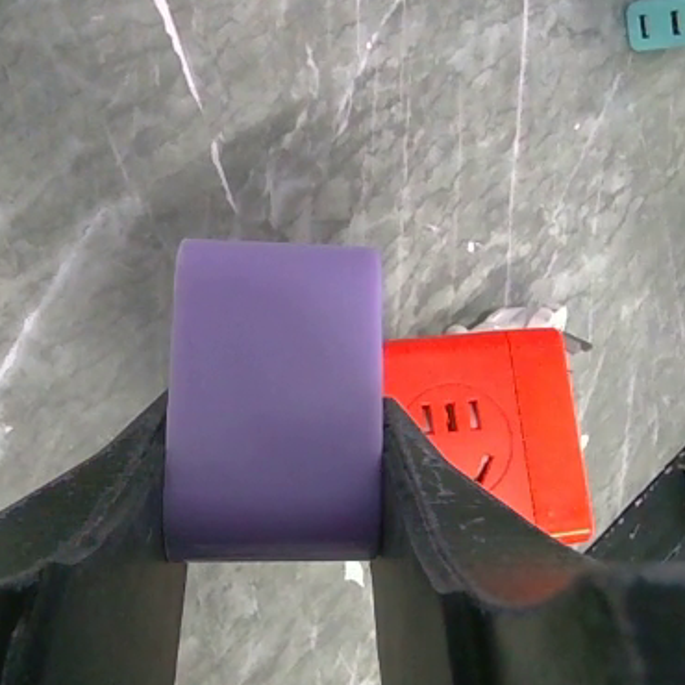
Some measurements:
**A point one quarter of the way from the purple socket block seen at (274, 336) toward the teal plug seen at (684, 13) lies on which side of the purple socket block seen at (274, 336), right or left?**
right

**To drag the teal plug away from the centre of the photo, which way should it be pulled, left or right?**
right

